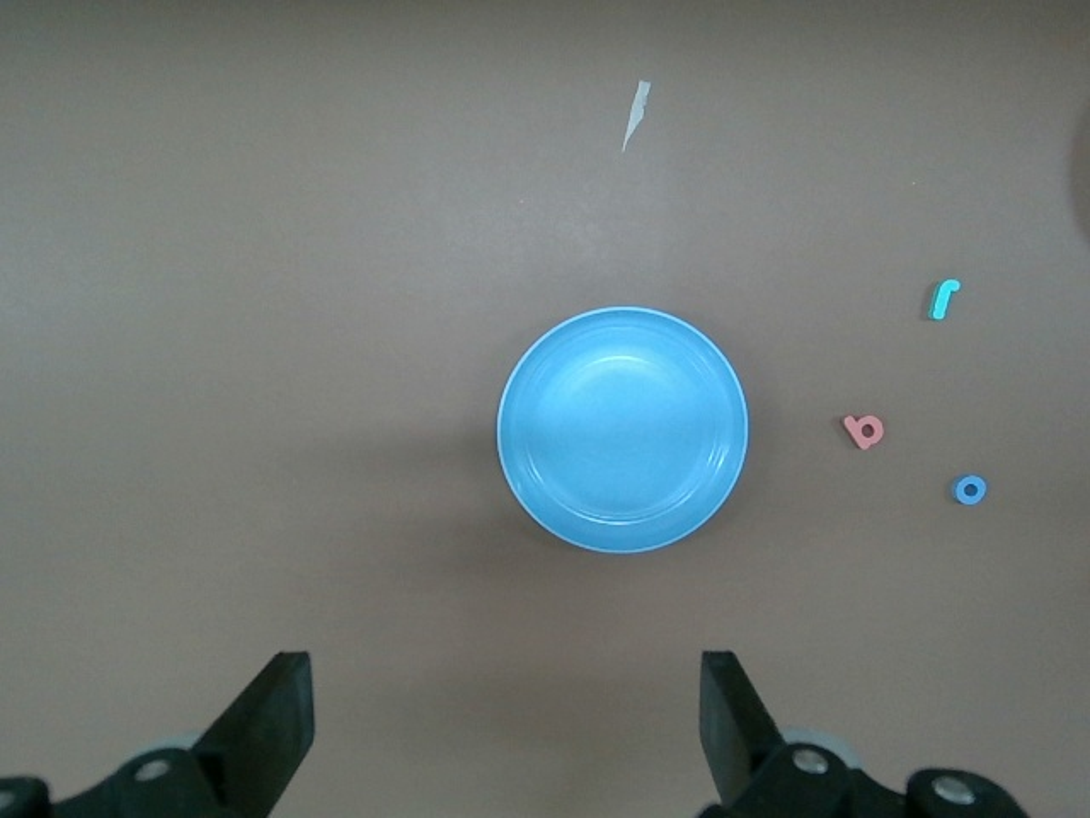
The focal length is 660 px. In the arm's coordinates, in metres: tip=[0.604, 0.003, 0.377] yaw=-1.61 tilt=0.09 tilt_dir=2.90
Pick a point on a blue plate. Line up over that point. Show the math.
Blue plate: pixel (622, 425)
Going straight down, the gripper lands at: (546, 410)
Offset right in the image: about 0.062 m
Offset up in the image: about -0.014 m
Image right, in the arm's axes = (cos(yaw), sin(yaw)) = (cos(-1.61), sin(-1.61)) = (-0.039, -0.999)
Image up, in the arm's axes = (-sin(yaw), cos(yaw)) = (0.999, -0.039)
Move = offset right * image right + offset up * image up = 0.062 * (-0.039, -0.999) + (-0.014) * (0.999, -0.039) = (-0.016, -0.061) m
Target = tip + move = (0.604, 0.003) + (-0.016, -0.061) = (0.588, -0.058) m
Distance to move = sqrt((-0.016)^2 + (-0.061)^2) = 0.063 m
Lined up before moving (within 0.02 m)? 0.063 >= 0.02, so no
